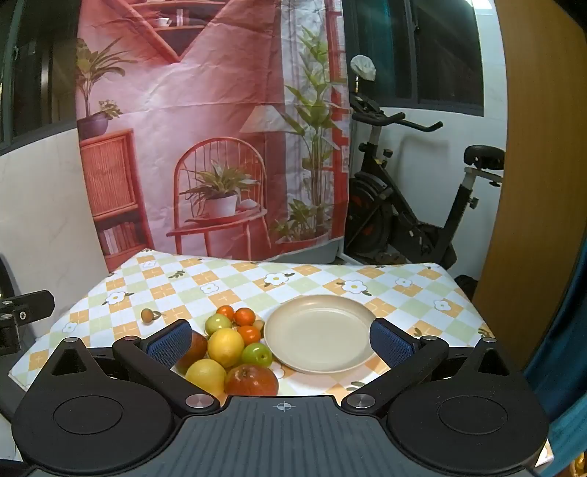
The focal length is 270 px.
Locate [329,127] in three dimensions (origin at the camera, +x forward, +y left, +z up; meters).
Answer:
(1.246, -0.236, 0.649)

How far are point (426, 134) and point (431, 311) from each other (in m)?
1.25

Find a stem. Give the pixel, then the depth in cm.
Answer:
(148, 315), 48.7 cm

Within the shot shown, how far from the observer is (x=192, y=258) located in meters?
0.75

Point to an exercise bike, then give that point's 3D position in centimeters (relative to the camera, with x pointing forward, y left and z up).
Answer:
(398,204), at (130.7, -60.4, 27.1)

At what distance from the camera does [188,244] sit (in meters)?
1.10

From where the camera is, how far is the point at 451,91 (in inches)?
44.47

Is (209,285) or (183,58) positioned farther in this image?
(183,58)

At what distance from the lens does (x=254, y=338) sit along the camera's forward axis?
0.43 metres

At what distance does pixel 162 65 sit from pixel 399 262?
160.2cm

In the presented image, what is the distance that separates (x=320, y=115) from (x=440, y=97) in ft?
2.60

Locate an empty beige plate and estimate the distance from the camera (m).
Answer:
[318, 333], 0.458 m

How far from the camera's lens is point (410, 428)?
43mm

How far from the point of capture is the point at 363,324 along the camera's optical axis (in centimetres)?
46.4

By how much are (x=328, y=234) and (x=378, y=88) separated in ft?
3.75

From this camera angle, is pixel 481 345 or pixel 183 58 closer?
pixel 481 345

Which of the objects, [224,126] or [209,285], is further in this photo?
[224,126]

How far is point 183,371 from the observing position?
0.38m

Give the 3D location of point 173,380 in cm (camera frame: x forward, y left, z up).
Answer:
(6.3, 2.9, -3.3)

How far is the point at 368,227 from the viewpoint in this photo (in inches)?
59.36

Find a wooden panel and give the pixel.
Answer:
(543, 184)
